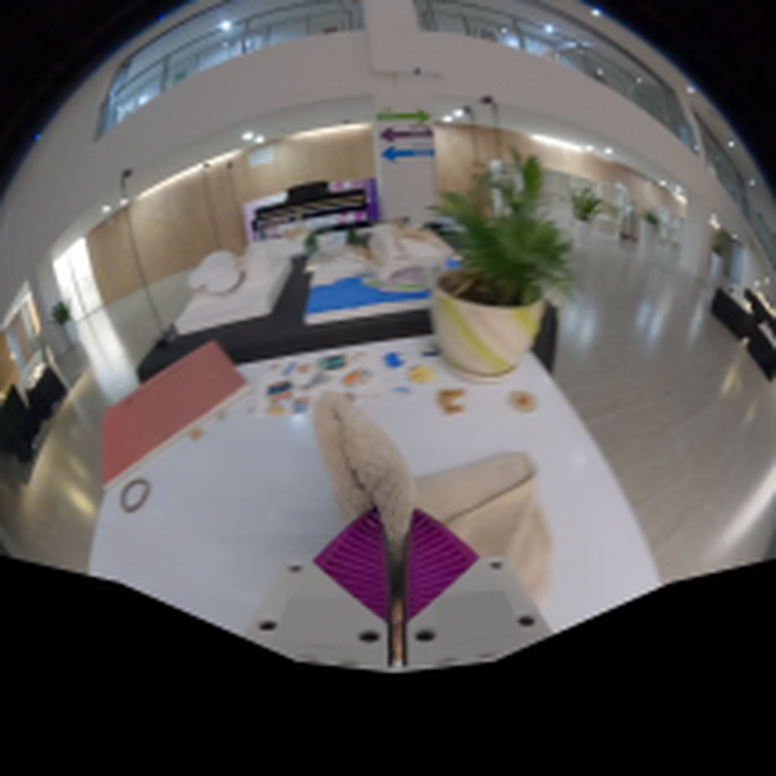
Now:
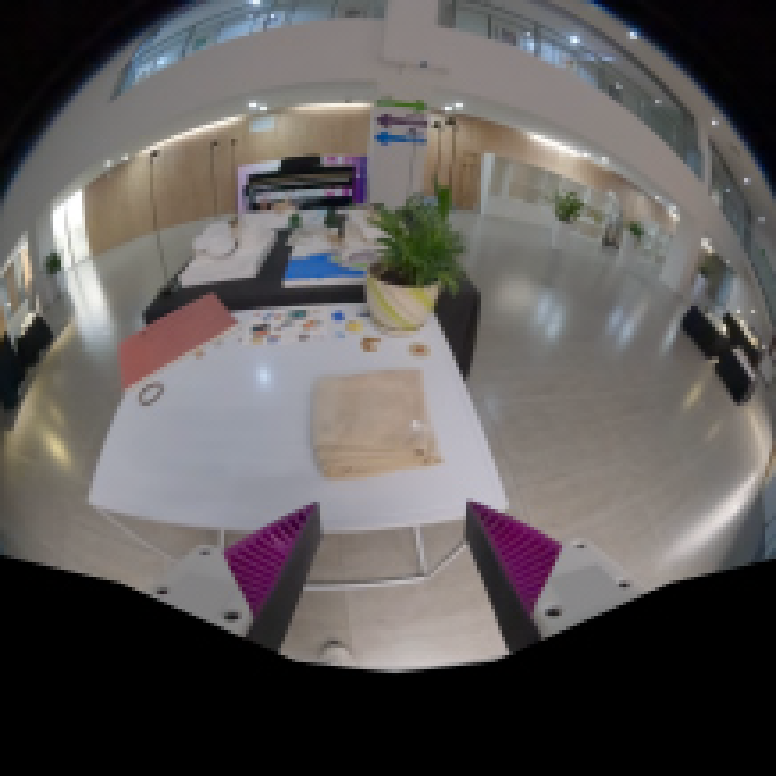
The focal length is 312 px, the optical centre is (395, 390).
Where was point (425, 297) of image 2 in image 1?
[528, 320]
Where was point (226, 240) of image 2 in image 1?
[228, 272]
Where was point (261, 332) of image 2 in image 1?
[282, 395]
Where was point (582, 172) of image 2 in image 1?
[588, 167]
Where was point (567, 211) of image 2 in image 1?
[585, 210]
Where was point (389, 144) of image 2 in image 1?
[398, 159]
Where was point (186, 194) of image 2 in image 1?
[193, 236]
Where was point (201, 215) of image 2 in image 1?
[211, 257]
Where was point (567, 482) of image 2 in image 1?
[645, 507]
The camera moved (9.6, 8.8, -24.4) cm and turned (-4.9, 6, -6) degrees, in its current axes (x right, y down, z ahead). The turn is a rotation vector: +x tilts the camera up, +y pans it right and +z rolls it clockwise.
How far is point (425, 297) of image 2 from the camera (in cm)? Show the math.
Same point in image 1: (528, 320)
Lens distortion: too large to triangulate
Depth ≈ 67.1 cm
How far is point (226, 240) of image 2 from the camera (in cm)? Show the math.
Same point in image 1: (228, 272)
Lens distortion: too large to triangulate
Depth ≈ 98.3 cm
